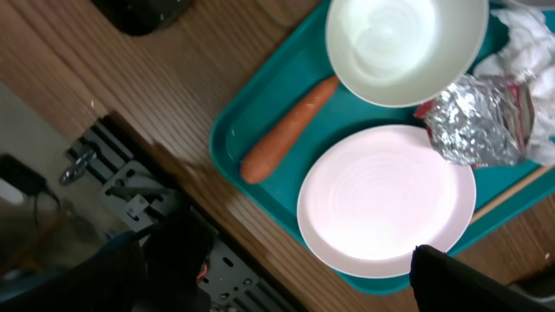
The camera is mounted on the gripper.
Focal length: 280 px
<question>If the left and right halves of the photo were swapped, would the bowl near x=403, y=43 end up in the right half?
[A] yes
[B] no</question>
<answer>[B]</answer>
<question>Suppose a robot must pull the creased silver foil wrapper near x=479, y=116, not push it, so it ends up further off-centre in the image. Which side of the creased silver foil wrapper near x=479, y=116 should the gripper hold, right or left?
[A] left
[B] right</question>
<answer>[B]</answer>
